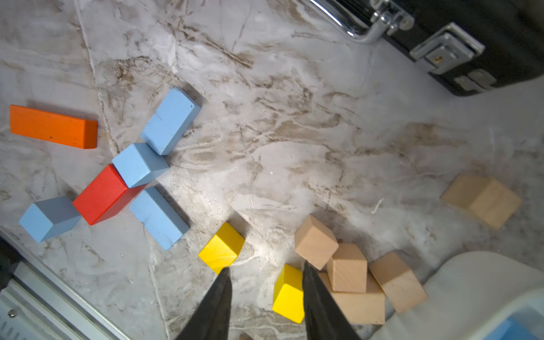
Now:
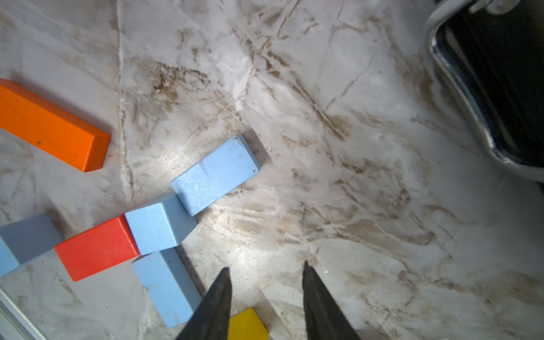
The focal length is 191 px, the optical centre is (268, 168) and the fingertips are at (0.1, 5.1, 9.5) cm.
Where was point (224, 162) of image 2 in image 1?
[170, 105]
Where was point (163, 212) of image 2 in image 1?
[136, 151]
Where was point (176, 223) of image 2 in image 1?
[147, 158]
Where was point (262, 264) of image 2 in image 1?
[223, 182]
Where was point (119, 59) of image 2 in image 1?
[92, 67]
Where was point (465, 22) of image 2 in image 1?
out of view
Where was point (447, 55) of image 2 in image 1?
out of view
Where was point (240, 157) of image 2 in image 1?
[180, 99]
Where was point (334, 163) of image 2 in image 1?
[250, 86]
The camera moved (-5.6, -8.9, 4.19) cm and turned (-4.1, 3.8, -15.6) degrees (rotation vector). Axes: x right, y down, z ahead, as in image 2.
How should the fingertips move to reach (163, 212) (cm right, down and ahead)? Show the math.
In image 1: (136, 151)
Lens distortion: small
Corrected for the turn = (136, 151) rotated by (4.1, -3.8, 15.6) degrees = (126, 97)
Shift in y = 97 - 212 = -115 px
Pixels from centre = 97 - 168 = -71 px
Depth = (focal length * move down - pixels from centre * move ahead) / shift = (191 * (-8.9) - (-71) * 4.19) / (-115) = (-1699.9 - (-297.49)) / (-115) = -1402.41 / (-115) = 12.2 cm
Right of the camera ≈ -6.7 cm
Down from the camera ≈ 2.6 cm
From the fingertips = (right, down, depth) - fingertips = (-6.7, 2.6, 12.2) - (0.1, 5.1, 9.5) = (-6.8, -2.5, 2.7) cm
Between the fingers? no
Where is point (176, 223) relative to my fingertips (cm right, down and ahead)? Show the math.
In image 1: (147, 158)
Lens distortion: small
Corrected for the turn = (147, 158) rotated by (4.1, -3.8, 15.6) degrees = (136, 108)
Shift in y = 108 - 223 = -115 px
Pixels from centre = 108 - 168 = -60 px
Depth = (focal length * move down - pixels from centre * move ahead) / shift = (191 * (-8.9) - (-60) * 4.19) / (-115) = (-1699.9 - (-251.4)) / (-115) = -1448.5 / (-115) = 12.6 cm
Right of the camera ≈ -6.1 cm
Down from the camera ≈ 3.4 cm
From the fingertips = (right, down, depth) - fingertips = (-6.1, 3.4, 12.6) - (0.1, 5.1, 9.5) = (-6.2, -1.7, 3.1) cm
Between the fingers? no
